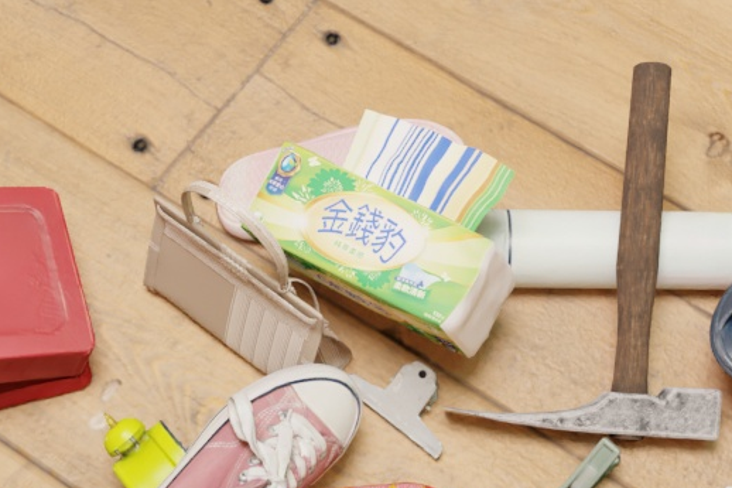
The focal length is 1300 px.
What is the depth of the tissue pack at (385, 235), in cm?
99.5
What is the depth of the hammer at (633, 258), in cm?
103.1
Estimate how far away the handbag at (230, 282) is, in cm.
99.1
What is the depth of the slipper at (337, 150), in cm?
110.3
